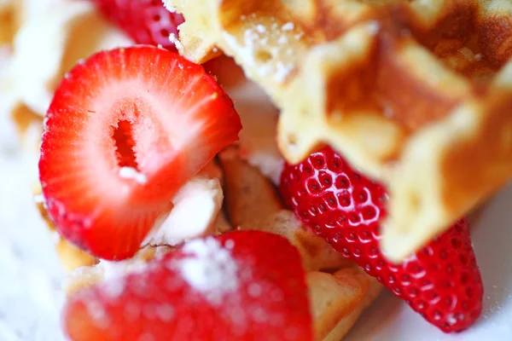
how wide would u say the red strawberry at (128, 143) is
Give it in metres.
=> around 0.03 m
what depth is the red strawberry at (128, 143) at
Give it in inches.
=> around 5 in
